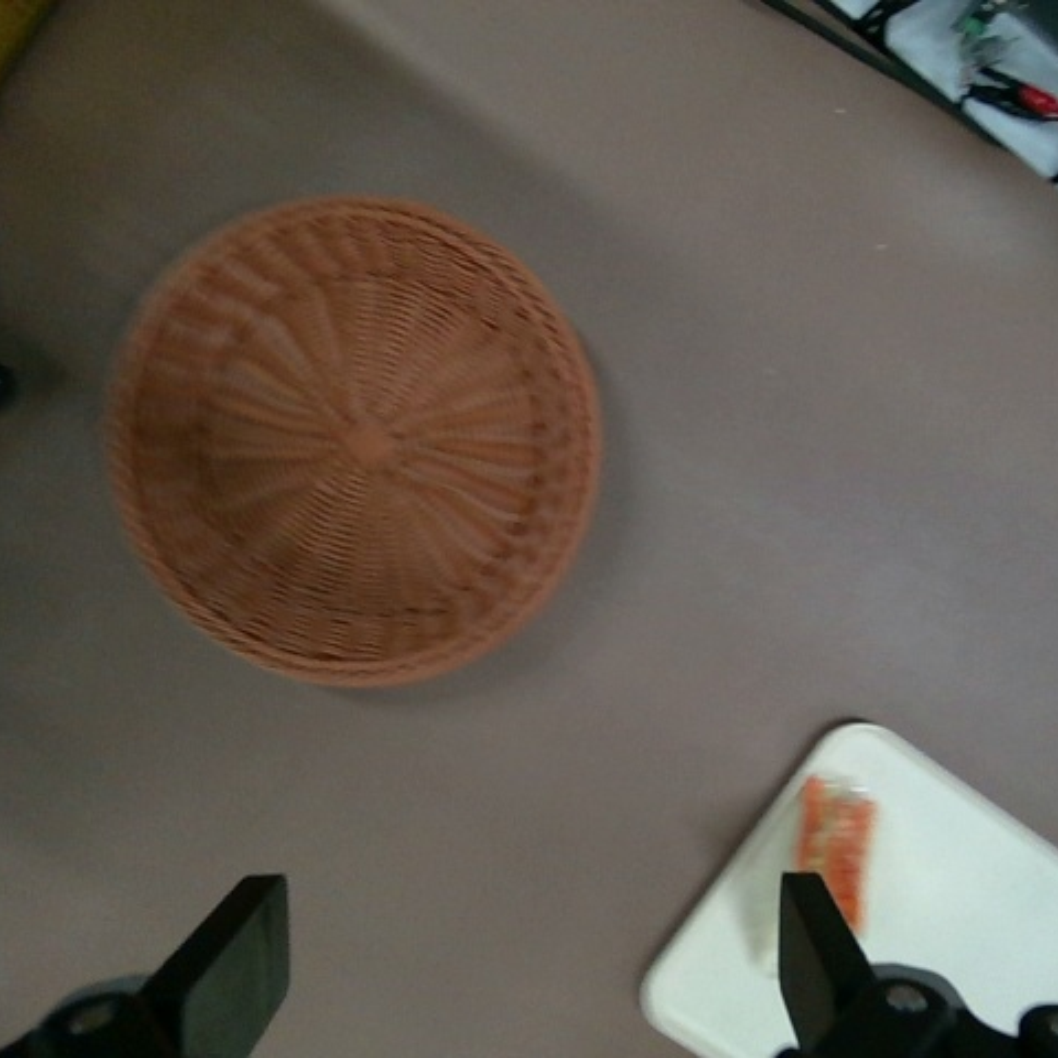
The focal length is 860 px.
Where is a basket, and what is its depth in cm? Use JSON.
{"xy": [355, 406], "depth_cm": 54.4}
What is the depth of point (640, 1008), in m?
0.601
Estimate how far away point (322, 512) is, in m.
0.548
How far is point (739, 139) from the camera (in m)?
0.561
